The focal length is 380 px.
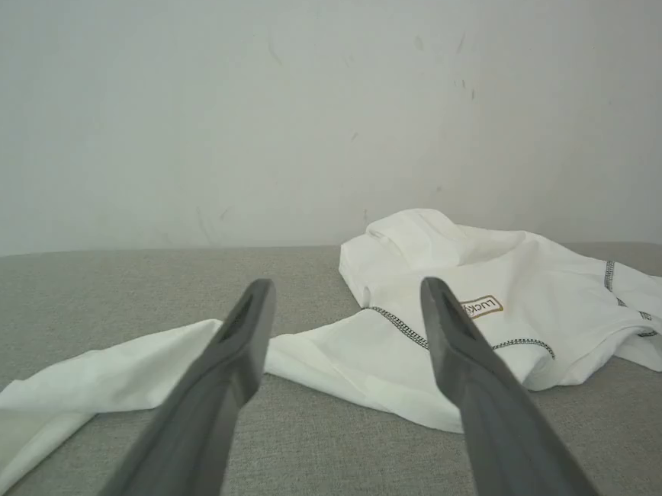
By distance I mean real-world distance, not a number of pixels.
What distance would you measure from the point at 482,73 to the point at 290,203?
35.2 cm

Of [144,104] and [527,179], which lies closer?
[144,104]

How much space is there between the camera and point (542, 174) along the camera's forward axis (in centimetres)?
62.7

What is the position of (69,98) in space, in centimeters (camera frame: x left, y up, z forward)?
(33.8, 19.4, 49.7)

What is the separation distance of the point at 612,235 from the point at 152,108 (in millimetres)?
846

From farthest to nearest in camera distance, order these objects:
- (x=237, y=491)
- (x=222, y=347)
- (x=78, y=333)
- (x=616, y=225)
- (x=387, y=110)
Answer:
(x=616, y=225) > (x=387, y=110) > (x=78, y=333) > (x=237, y=491) > (x=222, y=347)

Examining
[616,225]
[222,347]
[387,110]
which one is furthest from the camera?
[616,225]

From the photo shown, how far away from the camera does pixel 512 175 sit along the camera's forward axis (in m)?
0.623

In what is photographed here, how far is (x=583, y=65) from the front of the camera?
1.786ft

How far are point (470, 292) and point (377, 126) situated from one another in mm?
307

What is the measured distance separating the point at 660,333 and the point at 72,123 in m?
0.701

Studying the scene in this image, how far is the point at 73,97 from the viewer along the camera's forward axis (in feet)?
1.629

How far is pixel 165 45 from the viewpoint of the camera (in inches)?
18.90

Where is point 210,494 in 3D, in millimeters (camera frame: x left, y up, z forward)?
(20, -41, 65)

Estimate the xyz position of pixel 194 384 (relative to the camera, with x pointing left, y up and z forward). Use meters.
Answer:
(0.026, -0.026, 0.074)

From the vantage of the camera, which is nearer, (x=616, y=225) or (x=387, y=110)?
(x=387, y=110)

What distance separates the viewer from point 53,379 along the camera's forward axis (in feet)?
0.749

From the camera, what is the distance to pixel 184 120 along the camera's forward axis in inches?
20.68

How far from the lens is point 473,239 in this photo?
43.4 centimetres

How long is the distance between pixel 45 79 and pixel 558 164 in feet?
2.544

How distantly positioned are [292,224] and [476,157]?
0.322 metres

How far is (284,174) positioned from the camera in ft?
1.899

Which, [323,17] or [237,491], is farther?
[323,17]
